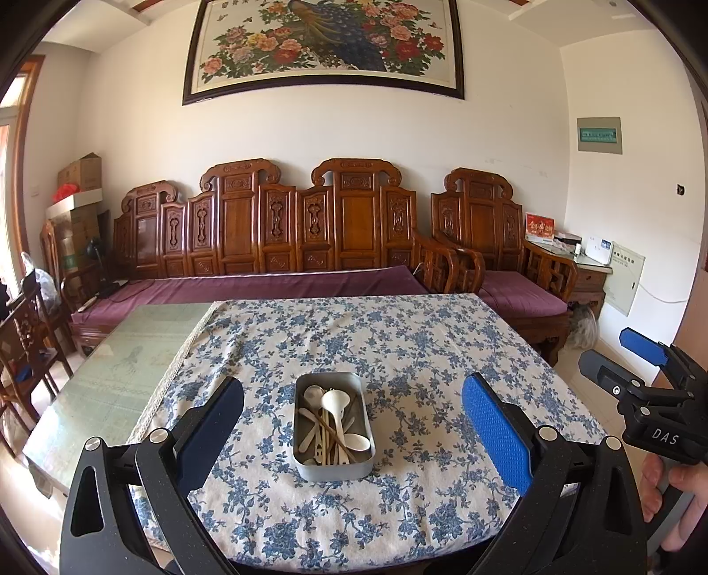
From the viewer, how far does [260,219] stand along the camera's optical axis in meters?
1.459

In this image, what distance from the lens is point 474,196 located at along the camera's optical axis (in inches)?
59.70

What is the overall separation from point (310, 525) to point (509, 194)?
1955 mm

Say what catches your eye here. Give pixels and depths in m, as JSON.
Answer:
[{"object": "tin", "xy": [334, 469], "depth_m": 0.332}, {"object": "floral tablecloth", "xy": [398, 354], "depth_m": 0.661}]

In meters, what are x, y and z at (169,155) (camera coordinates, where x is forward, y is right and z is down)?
(1.279, -1.198, -0.950)

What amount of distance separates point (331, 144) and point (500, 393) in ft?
4.912

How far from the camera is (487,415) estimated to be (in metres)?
0.091

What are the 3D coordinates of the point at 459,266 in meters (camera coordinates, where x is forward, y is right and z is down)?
(1.035, 0.425, -0.139)

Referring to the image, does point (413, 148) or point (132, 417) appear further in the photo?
point (413, 148)

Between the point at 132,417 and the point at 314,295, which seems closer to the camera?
the point at 132,417

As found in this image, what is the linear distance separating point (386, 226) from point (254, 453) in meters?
1.379

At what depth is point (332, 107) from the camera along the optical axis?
1301 mm

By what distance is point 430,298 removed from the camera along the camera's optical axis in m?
0.958

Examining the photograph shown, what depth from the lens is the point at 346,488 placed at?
13.46 inches

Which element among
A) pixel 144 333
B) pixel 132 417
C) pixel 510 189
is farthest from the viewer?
pixel 510 189

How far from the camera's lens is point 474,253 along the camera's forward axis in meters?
1.075

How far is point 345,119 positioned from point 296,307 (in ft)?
3.900

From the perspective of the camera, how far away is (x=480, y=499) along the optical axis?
301mm
